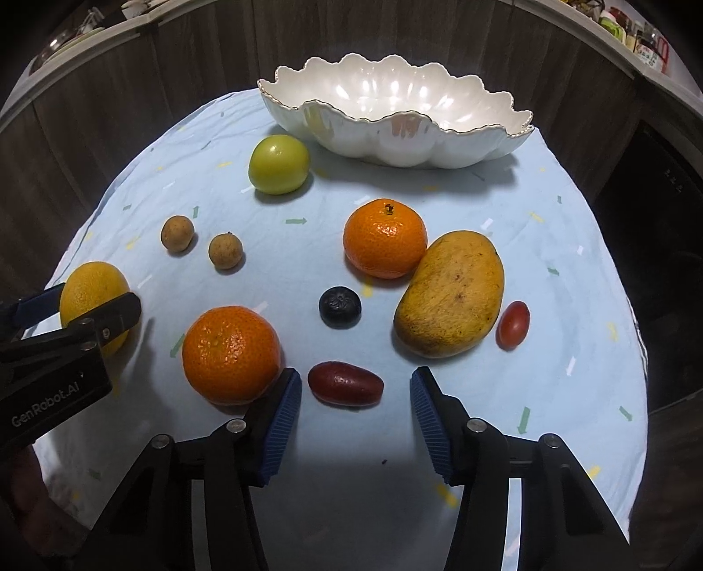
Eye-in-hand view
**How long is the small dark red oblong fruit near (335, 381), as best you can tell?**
Measured end to end, the small dark red oblong fruit near (335, 381) is approximately 3.3 cm.

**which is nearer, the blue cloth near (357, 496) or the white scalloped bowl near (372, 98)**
Weighing the blue cloth near (357, 496) against the white scalloped bowl near (372, 98) for camera distance, the nearer is the blue cloth.

